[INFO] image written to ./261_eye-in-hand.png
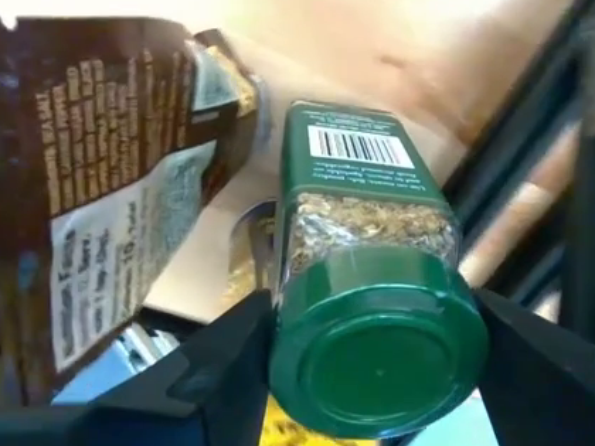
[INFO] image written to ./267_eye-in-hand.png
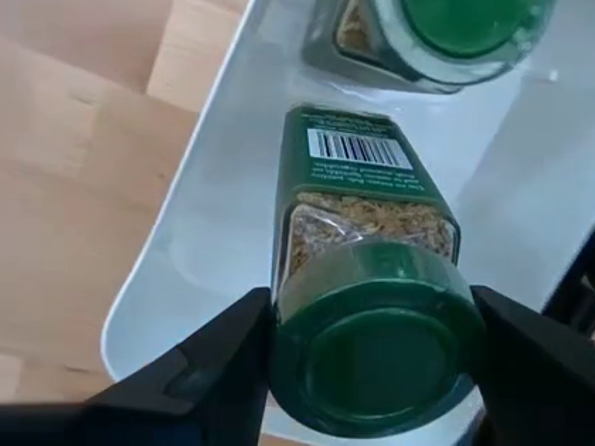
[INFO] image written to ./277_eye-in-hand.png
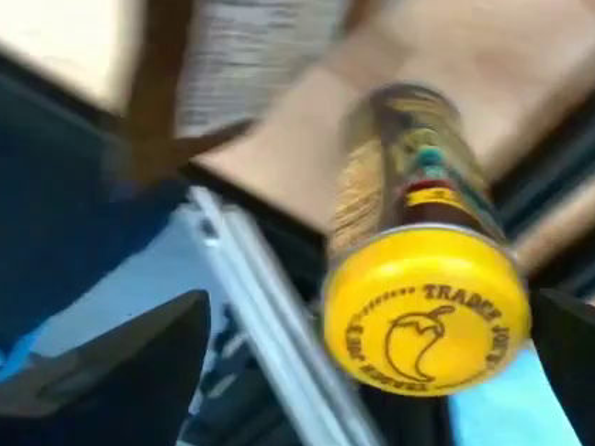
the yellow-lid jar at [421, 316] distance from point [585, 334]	33 millimetres
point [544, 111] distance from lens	176 millimetres
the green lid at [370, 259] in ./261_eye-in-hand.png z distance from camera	90 millimetres
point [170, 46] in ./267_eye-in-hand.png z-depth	198 millimetres
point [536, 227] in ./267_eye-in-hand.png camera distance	188 millimetres
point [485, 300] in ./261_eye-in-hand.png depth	94 millimetres
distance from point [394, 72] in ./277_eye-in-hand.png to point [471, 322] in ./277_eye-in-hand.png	113 millimetres
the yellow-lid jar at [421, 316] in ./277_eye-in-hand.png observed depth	94 millimetres
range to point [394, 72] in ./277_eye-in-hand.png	175 millimetres
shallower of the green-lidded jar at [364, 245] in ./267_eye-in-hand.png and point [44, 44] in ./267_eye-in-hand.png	The green-lidded jar at [364, 245] in ./267_eye-in-hand.png
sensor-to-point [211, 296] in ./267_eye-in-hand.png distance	232 millimetres
